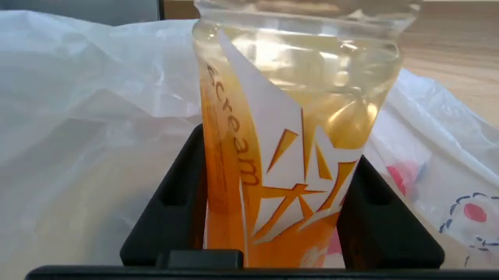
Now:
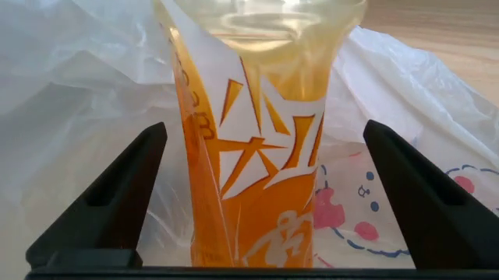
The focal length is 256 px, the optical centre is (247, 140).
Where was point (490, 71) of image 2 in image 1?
[494, 91]
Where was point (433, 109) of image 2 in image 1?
[440, 136]
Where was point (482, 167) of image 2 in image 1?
[492, 195]
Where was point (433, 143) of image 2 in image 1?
[441, 169]
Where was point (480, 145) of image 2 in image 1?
[490, 173]
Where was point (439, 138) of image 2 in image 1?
[448, 165]
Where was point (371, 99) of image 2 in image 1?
[379, 126]
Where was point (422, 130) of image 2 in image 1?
[431, 156]
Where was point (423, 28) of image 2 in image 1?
[426, 49]
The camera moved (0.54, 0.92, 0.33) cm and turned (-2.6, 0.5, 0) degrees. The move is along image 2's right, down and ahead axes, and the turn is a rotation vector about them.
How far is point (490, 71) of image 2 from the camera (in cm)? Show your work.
Match in image 1: (494, 91)
Lens distortion: small
With the camera's turn undone = (494, 91) rotated by (2.6, -0.5, 0) degrees = (492, 79)
Shift in y = 79 − 71 = 8 px, too small to triangulate
Depth by eye ≈ 29.7 cm
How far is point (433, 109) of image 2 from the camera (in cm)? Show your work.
Match in image 1: (440, 136)
Lens distortion: small
With the camera's turn undone = (440, 136) rotated by (2.6, -0.5, 0) degrees = (437, 124)
Shift in y = 124 − 109 = 15 px
Pixels from centre = 124 − 140 = -16 px
Depth = (focal length × move down − pixels from centre × move ahead) / shift = (256 × 0.92 − (-16) × 0.33) / 15 = (235.52 − (-5.28)) / 15 = 240.8 / 15 = 16.1 cm
